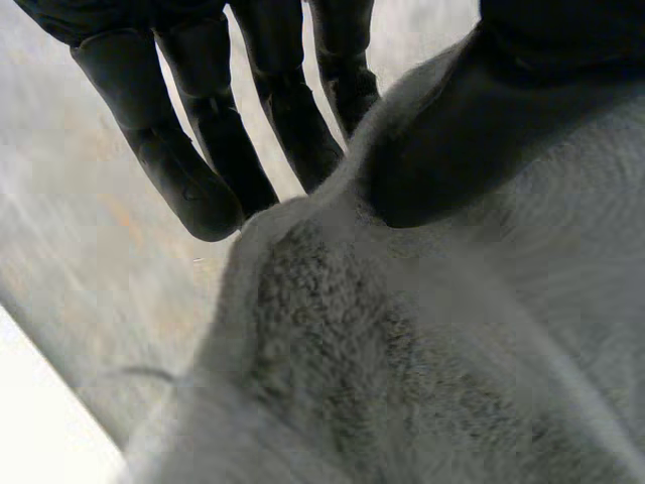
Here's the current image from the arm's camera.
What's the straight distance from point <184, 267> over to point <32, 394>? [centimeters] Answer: 27.1 cm
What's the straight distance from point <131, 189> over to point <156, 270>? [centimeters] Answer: 14.5 cm
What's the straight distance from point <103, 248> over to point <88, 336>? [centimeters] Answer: 14.1 cm
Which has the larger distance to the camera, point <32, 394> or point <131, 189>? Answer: point <131, 189>
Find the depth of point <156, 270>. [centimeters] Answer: 64.5 cm
